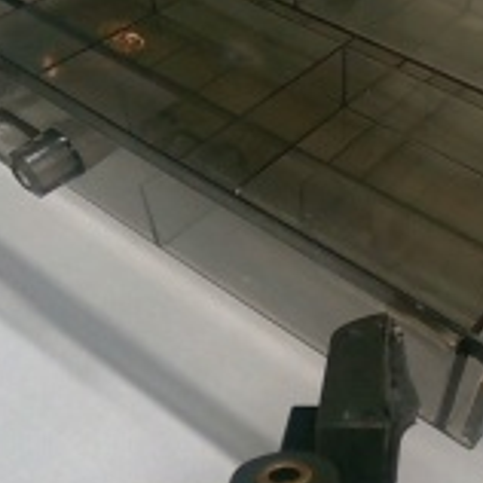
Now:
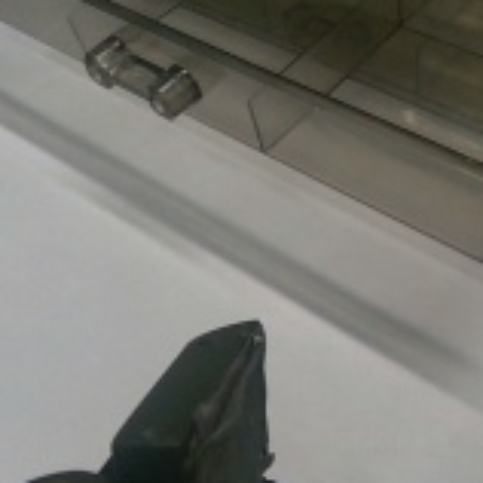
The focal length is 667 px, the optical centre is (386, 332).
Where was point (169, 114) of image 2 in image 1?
moved
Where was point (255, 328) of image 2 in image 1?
on the gripper
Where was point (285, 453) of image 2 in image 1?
out of view
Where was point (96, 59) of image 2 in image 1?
moved
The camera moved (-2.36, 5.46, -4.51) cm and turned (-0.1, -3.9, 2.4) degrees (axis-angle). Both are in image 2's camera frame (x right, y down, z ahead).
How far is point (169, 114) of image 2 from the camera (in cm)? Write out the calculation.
Match in image 1: it moved, so can't triangulate
Depth by eye ≈ 17.4 cm
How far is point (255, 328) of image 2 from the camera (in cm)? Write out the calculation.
Match in image 1: it moves with the camera, so can't triangulate
Depth by eye ≈ 9.6 cm
